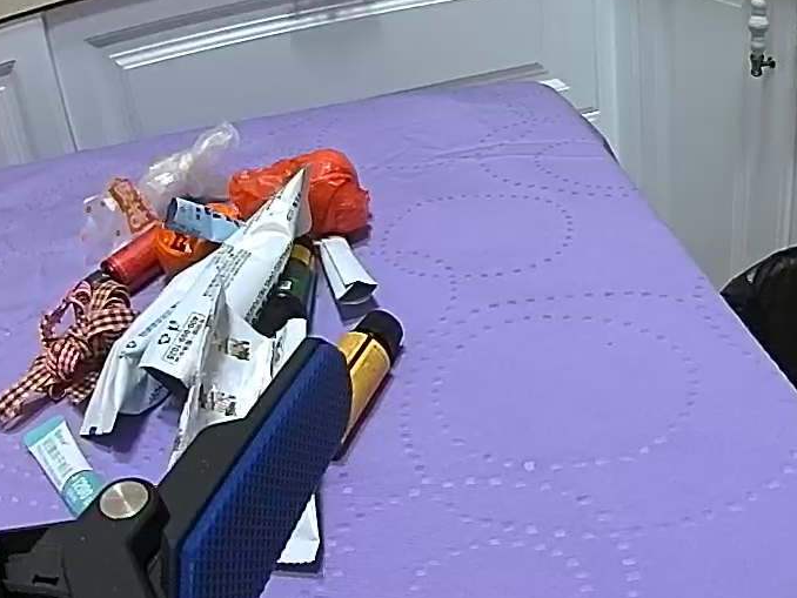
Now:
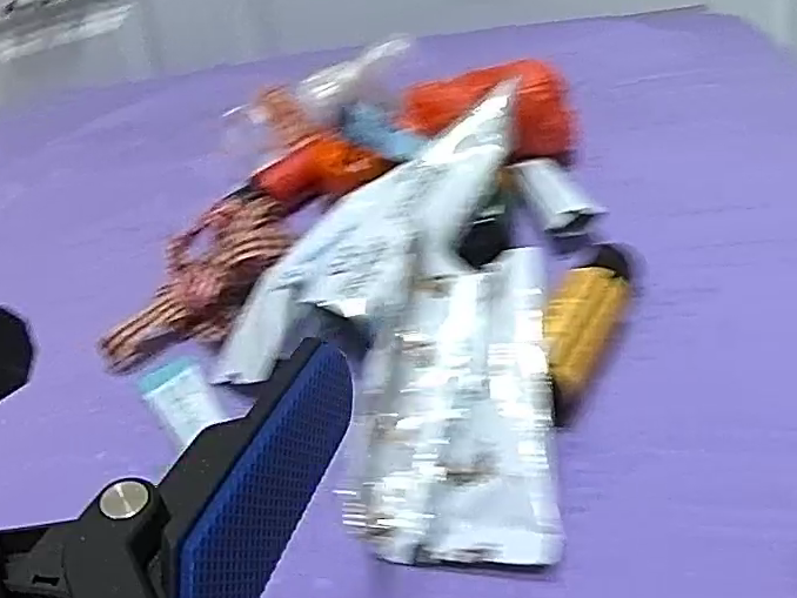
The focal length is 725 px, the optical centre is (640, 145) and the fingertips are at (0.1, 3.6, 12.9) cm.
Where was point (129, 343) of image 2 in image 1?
[13, 406]
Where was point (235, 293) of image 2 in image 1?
[92, 361]
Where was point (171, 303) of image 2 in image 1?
[43, 372]
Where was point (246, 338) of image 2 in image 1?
[101, 399]
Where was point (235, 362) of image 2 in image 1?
[94, 418]
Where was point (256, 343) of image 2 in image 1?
[109, 402]
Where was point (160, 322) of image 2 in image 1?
[36, 388]
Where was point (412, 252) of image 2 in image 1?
[217, 324]
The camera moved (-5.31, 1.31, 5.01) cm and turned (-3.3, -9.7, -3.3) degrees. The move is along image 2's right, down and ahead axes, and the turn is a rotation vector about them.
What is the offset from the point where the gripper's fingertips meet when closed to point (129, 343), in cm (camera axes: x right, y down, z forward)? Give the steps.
Same point in image 1: (13, 406)
Lens distortion: too large to triangulate
Estimated depth: about 21.5 cm
Right of the camera: about -19.3 cm
Down from the camera: about 7.5 cm
From the fingertips = (right, down, depth) - fingertips = (-19.3, 7.5, 21.5) - (0.1, 3.6, 12.9) = (-19.4, 3.9, 8.6) cm
Between the fingers? no
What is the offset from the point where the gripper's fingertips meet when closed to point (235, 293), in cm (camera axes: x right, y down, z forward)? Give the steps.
Same point in image 1: (92, 361)
Lens distortion: too large to triangulate
Estimated depth: about 24.8 cm
Right of the camera: about -15.9 cm
Down from the camera: about 5.8 cm
From the fingertips = (right, down, depth) - fingertips = (-15.9, 5.8, 24.8) - (0.1, 3.6, 12.9) = (-16.0, 2.2, 11.9) cm
Between the fingers? no
